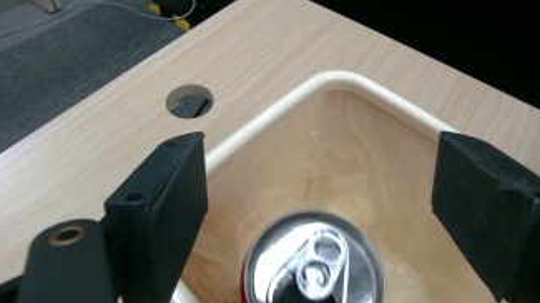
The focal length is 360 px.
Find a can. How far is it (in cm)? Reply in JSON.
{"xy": [313, 277], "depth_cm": 13.7}
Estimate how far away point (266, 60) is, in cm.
43.6
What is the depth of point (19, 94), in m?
1.165
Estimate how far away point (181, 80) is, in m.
0.402
